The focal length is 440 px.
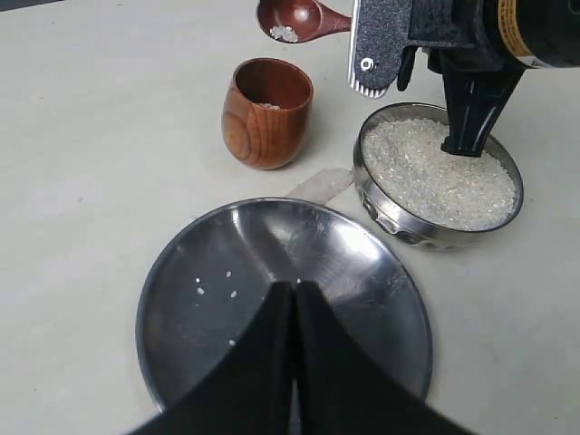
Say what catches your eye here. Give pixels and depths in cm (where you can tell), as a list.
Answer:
- spoon (294,18)
- wooden cup (267,112): 33.8 cm

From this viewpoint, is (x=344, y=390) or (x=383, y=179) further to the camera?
(x=383, y=179)

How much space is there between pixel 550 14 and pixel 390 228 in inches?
7.81

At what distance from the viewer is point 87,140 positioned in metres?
0.379

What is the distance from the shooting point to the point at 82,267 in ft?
1.022

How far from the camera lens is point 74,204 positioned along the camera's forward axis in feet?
1.116

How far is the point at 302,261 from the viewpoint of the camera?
1.139 feet

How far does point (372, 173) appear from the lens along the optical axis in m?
0.348

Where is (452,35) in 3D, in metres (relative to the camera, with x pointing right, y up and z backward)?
(0.080, 0.079, -0.220)

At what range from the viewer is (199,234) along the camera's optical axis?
33.3 centimetres

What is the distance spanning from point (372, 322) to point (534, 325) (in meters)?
0.140

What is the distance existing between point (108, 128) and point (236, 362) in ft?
1.180

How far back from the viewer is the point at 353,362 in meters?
0.078

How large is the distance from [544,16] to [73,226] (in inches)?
12.37

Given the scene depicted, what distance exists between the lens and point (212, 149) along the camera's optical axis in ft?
1.324

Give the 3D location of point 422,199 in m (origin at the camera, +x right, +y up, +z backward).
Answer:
(0.103, -0.002, -0.343)

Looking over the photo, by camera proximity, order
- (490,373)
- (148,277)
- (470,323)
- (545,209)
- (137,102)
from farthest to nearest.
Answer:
(545,209) > (137,102) > (470,323) > (490,373) > (148,277)

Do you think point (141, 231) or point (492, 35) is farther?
point (141, 231)
